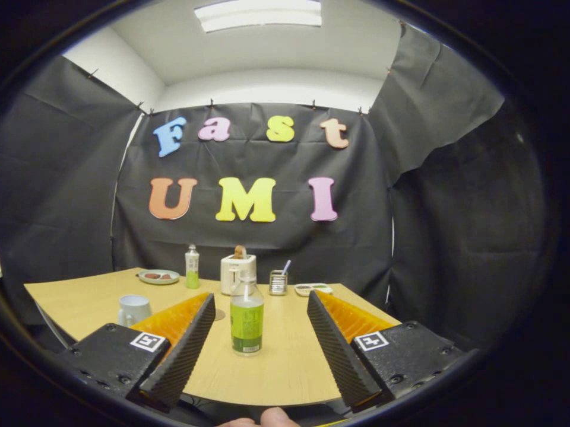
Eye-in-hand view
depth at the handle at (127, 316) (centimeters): 23
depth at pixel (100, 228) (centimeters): 80
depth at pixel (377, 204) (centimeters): 106
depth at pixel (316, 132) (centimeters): 120
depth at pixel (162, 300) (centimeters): 48
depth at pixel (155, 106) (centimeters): 129
